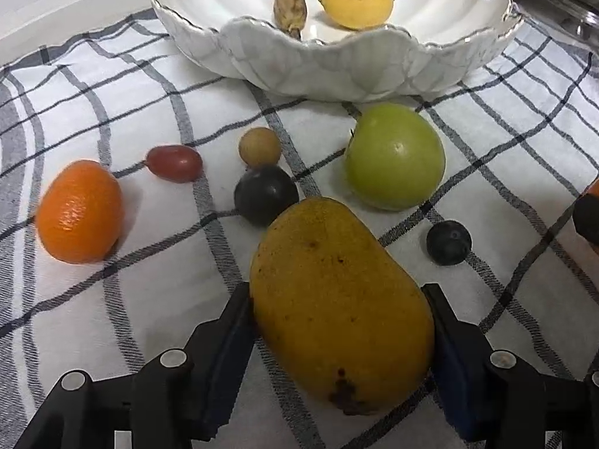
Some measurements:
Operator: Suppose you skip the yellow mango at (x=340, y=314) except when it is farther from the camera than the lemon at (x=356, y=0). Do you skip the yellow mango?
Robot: yes
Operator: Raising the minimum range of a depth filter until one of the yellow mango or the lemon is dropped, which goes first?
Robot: the yellow mango
